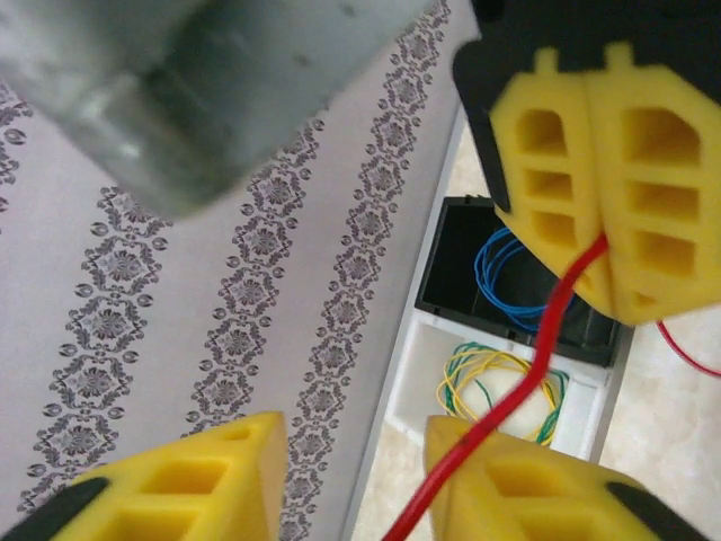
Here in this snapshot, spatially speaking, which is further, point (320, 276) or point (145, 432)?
point (320, 276)

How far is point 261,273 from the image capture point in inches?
20.16

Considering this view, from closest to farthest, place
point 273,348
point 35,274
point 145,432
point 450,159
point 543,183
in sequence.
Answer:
point 543,183
point 35,274
point 145,432
point 273,348
point 450,159

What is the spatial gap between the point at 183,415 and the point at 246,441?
0.46 m

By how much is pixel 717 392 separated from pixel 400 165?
0.41 m

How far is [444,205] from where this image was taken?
0.46 metres

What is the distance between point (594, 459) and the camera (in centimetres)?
35.5

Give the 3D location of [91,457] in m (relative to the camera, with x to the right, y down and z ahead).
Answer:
(-0.265, 0.186, 0.445)

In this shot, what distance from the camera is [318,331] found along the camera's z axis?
56.1 cm

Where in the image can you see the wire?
(513,396)

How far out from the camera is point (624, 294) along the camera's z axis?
90 mm

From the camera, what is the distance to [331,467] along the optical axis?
601 mm

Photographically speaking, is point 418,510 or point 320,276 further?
point 320,276

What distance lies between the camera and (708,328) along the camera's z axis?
0.32m

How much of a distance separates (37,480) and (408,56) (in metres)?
0.63

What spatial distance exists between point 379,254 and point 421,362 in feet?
0.58

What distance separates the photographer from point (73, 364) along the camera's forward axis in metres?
0.42

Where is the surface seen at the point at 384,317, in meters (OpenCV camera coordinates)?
(0.043, 0.059, 0.610)
